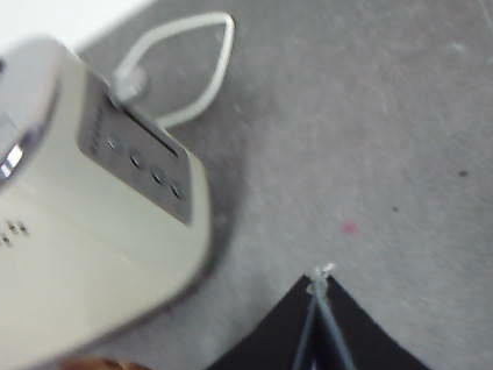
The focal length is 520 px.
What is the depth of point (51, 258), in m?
0.33
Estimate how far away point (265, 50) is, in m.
0.55
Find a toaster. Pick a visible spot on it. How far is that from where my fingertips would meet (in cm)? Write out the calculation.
Where the fingertips would meet: at (325, 286), depth ≈ 13.4 cm
Toaster: at (77, 212), depth ≈ 31.7 cm
Ahead = object depth - fingertip depth = 31.7 - 13.4 = 18.3 cm
Right of the fingertips ≈ -14.9 cm
Down from the fingertips ≈ -0.9 cm
Distance = √(ahead² + right² + down²) = √(18.3² + (-14.9)² + (-0.9)²) = 23.6 cm
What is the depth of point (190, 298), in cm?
41.6
